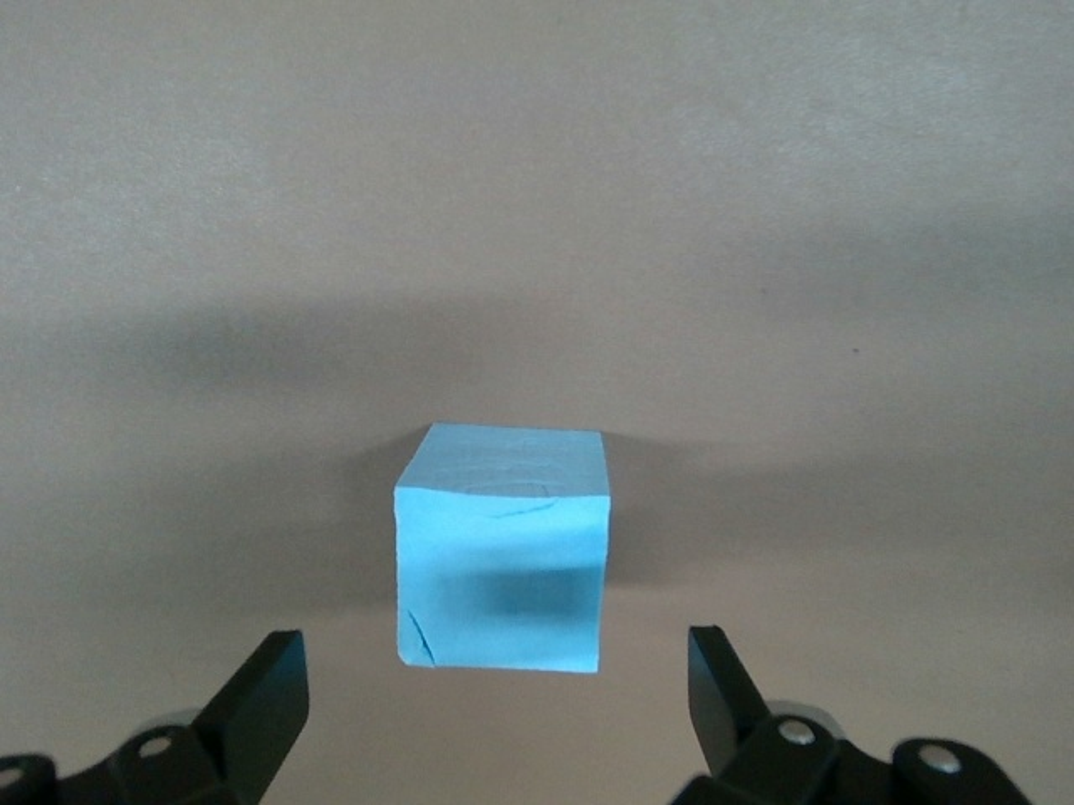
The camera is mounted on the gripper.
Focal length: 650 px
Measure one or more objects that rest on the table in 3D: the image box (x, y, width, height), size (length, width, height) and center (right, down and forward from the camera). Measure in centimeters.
blue cube: [394, 424, 217, 249], [5.9, 5.8, 5.8], [-1.0, 4.2, 21.0] cm

